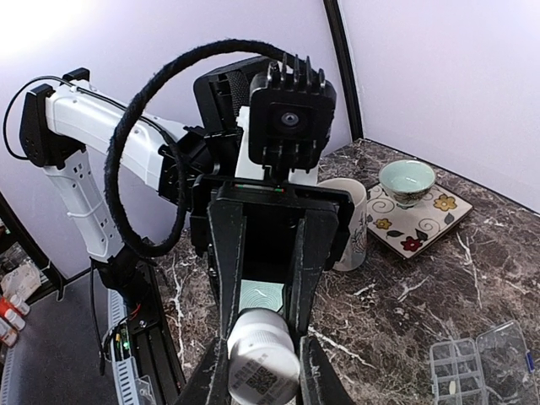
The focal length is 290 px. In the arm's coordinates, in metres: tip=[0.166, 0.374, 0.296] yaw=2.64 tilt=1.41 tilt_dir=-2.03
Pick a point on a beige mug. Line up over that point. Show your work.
Beige mug: pixel (353, 257)
Where the gripper would land: (263, 350)
Offset right in the picture ≈ 0.081 m
Offset up in the picture ≈ 0.274 m
Picture right, in the arm's axes = (cos(yaw), sin(yaw)) = (cos(2.64), sin(2.64)) = (-0.877, 0.481)
Picture up, in the arm's axes = (-sin(yaw), cos(yaw)) = (-0.481, -0.877)
Move = offset right · picture right + offset up · picture up = 0.081 · (-0.877, 0.481) + 0.274 · (-0.481, -0.877) = (-0.203, -0.201) m
New position = tip + move = (0.166, 0.374) + (-0.203, -0.201) = (-0.037, 0.173) m
Length of the move = √((-0.203)² + (-0.201)²) = 0.286 m
Lined up already (within 0.02 m)? 0.286 ≥ 0.02, so no
